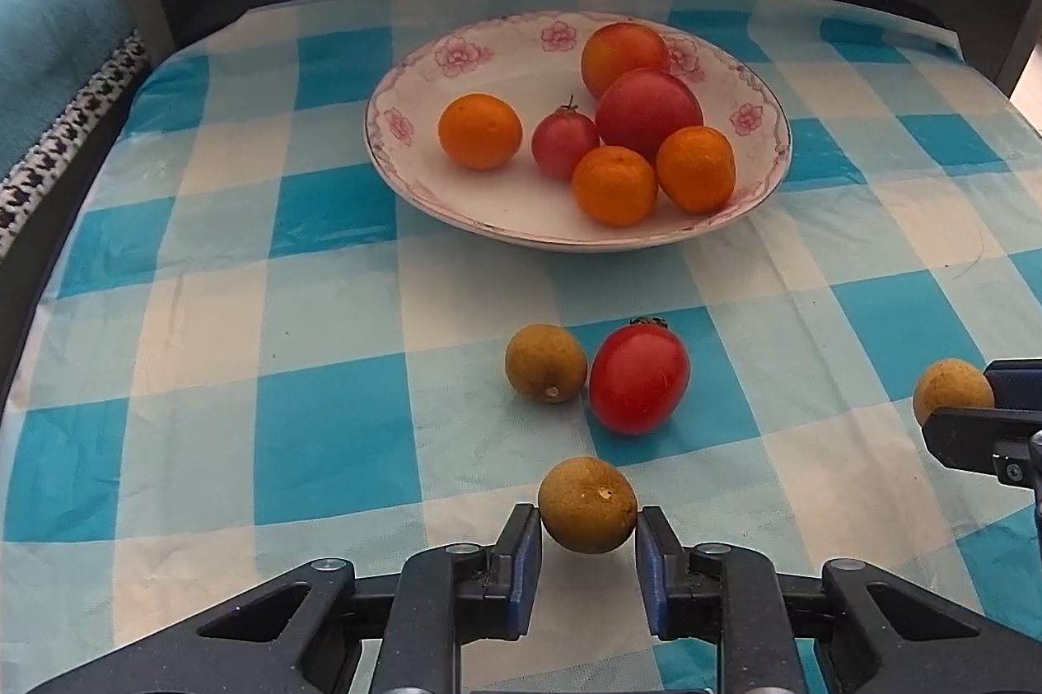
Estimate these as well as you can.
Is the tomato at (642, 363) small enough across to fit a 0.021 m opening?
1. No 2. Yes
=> 1
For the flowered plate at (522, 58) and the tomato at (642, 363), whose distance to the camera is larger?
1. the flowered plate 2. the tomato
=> 1
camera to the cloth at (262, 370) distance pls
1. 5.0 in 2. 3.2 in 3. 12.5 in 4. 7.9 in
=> 4
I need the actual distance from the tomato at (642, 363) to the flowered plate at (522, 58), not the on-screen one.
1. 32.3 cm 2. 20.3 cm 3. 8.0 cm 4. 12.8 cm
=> 2
